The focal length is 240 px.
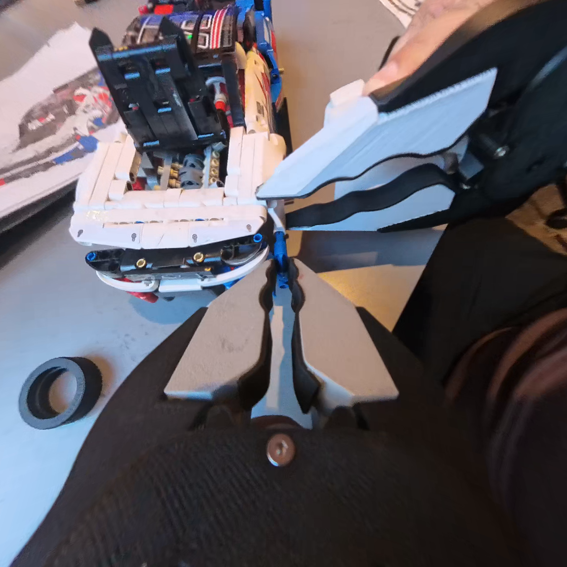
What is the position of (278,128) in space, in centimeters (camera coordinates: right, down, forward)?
(-0.5, -14.1, 21.7)

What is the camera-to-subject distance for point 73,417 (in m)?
0.150

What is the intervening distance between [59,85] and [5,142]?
85mm

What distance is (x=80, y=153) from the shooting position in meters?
0.216

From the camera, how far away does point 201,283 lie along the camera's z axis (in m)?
0.134

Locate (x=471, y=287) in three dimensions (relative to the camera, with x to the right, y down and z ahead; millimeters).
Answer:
(212, 4, 268)

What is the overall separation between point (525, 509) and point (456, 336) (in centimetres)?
14.4

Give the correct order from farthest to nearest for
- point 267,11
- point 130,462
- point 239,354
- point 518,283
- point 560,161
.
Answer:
point 518,283
point 267,11
point 560,161
point 239,354
point 130,462

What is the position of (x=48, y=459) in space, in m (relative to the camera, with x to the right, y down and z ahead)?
(-0.150, 0.113, 0.152)

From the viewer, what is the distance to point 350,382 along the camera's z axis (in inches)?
2.65

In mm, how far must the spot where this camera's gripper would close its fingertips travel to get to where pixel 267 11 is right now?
225

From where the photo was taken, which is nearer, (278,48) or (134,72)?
(134,72)

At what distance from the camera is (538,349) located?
7.81 inches

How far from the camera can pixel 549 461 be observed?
14.8cm

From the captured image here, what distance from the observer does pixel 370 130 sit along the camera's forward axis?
0.095m

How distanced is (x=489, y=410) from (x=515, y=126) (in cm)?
20.9

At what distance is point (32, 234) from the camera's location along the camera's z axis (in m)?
0.202

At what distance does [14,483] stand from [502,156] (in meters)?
0.326

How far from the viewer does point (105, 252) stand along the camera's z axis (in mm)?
131

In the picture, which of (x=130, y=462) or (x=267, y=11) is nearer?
(x=130, y=462)

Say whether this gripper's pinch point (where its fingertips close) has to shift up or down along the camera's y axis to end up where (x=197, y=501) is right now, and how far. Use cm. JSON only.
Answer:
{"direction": "down", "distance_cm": 5.4}

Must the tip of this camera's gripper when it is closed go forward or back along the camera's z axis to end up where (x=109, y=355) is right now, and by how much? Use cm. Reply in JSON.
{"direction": "forward", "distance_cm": 1.9}

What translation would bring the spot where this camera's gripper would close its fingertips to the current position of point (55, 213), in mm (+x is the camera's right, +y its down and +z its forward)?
(-199, -46, 56)

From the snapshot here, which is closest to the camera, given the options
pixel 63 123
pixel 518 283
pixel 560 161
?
pixel 560 161

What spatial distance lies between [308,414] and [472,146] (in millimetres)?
177

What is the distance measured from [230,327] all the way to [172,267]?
0.061 metres

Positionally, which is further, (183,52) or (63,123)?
(63,123)
